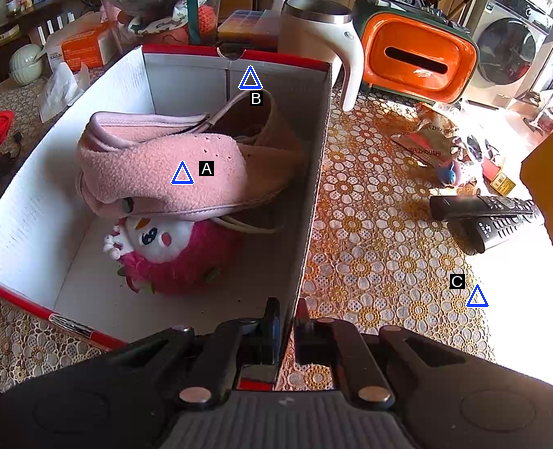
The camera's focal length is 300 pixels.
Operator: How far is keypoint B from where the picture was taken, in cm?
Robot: 27.3
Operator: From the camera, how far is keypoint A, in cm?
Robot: 17.2
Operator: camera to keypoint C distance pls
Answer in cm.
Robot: 25.0
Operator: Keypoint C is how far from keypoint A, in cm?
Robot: 28.6
